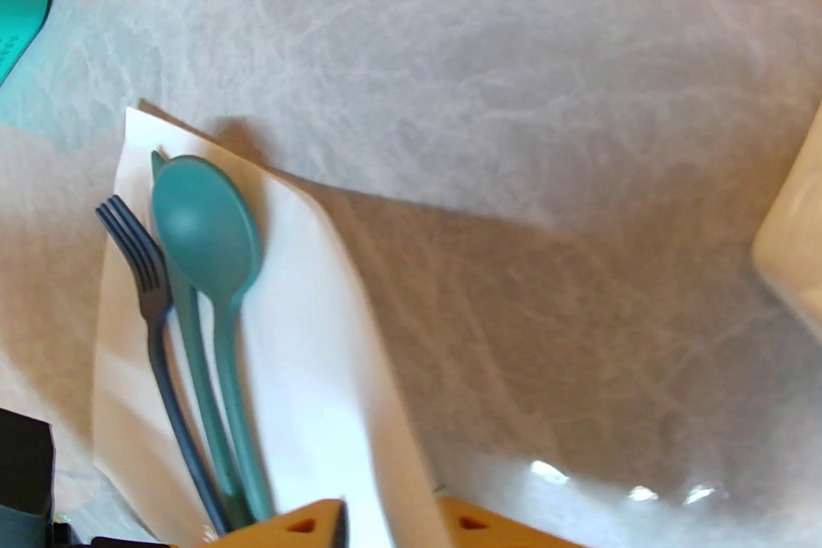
After a pan to centre the fork at (129, 234) that stops halfway, on which side of centre does the fork at (129, 234) remain, left or right?
left

If this photo were rotated a quarter turn clockwise, which part would the fork at (129, 234) end up in, bottom or top?
top

